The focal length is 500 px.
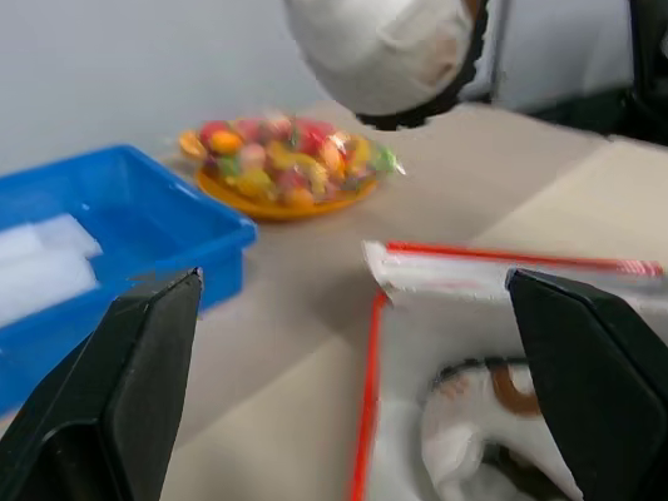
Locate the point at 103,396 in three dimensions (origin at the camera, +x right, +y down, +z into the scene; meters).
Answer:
(-0.028, 0.018, 0.059)

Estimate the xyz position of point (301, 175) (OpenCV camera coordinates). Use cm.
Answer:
(-3.0, -6.7, 44.5)

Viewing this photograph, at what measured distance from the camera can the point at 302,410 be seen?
271 mm

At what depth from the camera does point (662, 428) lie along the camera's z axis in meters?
0.062

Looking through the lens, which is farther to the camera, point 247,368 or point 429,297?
point 247,368

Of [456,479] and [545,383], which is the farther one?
[456,479]

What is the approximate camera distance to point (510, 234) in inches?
17.05

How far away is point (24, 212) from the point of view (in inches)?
16.27

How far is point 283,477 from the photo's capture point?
0.237 m

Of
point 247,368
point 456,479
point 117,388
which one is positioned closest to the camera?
point 117,388

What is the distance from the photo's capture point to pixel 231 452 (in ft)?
0.819

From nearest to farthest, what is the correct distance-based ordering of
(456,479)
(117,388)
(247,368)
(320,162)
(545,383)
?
(117,388) → (545,383) → (456,479) → (247,368) → (320,162)

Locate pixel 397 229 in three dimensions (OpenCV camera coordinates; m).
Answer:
(0.055, -0.018, 0.435)

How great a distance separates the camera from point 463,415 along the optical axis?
0.704 feet

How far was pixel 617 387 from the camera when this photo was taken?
6.9cm

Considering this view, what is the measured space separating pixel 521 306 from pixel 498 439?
13.0 centimetres

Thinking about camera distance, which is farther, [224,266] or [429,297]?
[224,266]

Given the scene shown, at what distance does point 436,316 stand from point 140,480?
7.54 inches

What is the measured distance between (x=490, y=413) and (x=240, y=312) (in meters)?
0.189

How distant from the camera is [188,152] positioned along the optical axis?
49.1 centimetres

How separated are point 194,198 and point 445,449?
25.4 centimetres

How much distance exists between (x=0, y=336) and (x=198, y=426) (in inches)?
4.44

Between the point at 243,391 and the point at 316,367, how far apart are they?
0.150 feet
